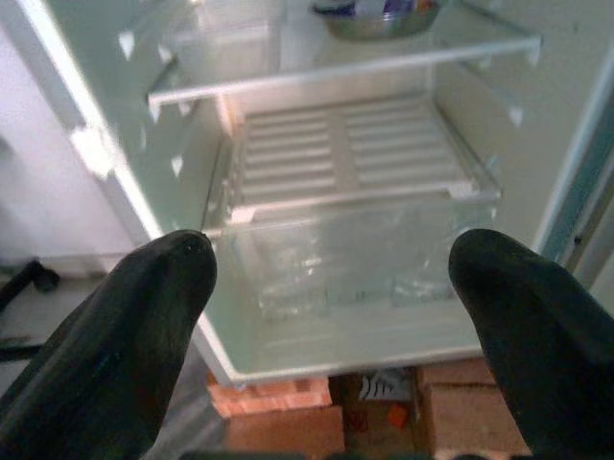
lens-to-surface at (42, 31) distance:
0.249 m
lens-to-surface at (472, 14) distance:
0.409 m
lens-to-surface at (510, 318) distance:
0.077 m
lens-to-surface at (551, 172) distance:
0.380 m
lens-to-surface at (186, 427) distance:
0.773 m
